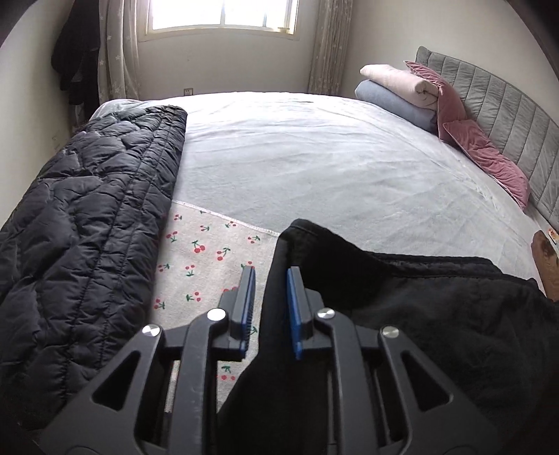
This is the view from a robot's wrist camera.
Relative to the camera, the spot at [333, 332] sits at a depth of 70 millimetres.
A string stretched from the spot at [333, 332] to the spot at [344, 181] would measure 313 millimetres.
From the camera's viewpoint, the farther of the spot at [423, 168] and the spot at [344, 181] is the spot at [423, 168].
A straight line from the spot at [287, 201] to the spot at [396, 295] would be 181 millimetres long.
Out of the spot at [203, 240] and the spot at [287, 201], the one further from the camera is the spot at [287, 201].
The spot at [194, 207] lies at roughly 257 millimetres from the camera.
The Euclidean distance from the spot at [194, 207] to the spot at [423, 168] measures 551 millimetres.
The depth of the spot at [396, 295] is 188 millimetres.
